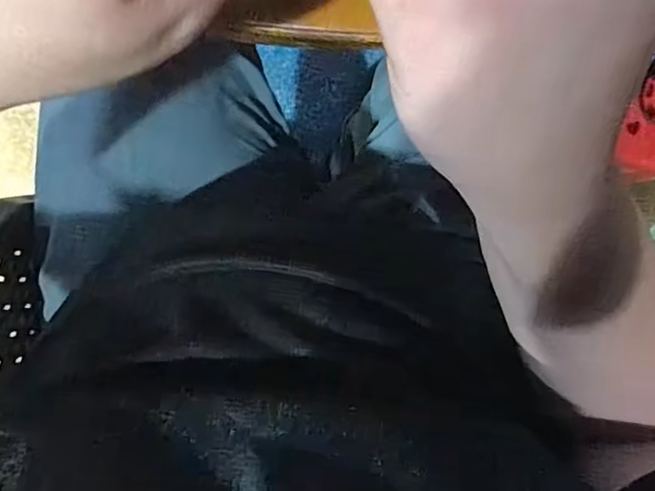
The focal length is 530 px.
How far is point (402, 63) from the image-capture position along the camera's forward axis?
0.476 ft

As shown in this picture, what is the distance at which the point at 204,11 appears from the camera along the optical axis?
0.143 m

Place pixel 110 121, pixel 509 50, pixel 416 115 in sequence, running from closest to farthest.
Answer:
1. pixel 509 50
2. pixel 416 115
3. pixel 110 121

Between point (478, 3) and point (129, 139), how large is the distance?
383 mm

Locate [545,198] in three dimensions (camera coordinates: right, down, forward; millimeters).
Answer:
(67, -15, 159)

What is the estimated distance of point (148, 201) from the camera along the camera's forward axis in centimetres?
45.8

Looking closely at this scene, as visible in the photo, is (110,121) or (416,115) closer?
(416,115)

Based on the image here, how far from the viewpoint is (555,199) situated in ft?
0.526

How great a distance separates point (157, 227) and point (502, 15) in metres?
0.376

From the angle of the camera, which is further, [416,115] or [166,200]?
[166,200]

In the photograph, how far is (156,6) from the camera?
0.131m

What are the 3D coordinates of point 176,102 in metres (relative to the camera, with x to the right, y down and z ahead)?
(-0.126, -0.120, 0.459)

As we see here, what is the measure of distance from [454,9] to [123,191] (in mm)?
382

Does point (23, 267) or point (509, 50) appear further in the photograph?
point (23, 267)

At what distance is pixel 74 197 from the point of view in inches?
17.95

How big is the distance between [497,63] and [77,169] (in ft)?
1.338

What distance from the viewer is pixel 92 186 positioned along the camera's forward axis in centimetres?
45.6

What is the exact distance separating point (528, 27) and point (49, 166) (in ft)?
1.437

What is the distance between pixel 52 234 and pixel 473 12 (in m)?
0.422

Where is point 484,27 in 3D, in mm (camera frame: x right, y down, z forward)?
(39, -55, 132)

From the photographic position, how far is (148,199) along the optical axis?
0.459m

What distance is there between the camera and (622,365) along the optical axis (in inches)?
9.98

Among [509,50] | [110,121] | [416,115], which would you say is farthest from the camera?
[110,121]
